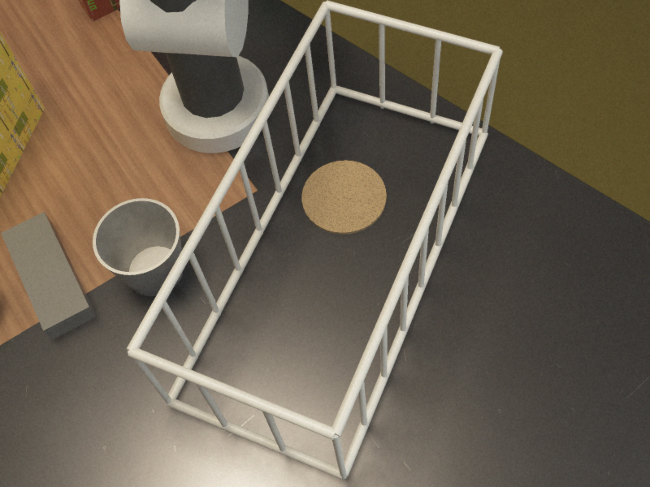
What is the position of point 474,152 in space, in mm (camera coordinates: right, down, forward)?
(155, -94, 859)

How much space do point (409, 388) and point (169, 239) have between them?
28.8 centimetres

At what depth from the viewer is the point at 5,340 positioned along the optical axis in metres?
0.837

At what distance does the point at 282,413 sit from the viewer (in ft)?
2.080

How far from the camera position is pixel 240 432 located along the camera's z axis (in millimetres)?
765

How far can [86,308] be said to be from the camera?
82.0cm

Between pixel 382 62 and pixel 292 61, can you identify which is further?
pixel 382 62

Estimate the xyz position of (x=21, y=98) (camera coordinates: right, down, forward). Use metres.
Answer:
(-0.339, -0.162, 0.925)

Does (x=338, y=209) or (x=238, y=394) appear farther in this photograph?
(x=338, y=209)

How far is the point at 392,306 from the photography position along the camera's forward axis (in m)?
0.671

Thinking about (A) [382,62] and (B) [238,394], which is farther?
(A) [382,62]

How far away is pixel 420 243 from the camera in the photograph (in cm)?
69.8

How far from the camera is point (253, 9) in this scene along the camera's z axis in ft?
3.377

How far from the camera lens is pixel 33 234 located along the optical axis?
2.839 ft

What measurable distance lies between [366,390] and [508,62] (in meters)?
1.291

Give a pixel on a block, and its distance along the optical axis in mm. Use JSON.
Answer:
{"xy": [48, 276], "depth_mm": 840}

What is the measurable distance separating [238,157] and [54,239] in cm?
24.3

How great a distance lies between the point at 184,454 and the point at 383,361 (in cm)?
20.5
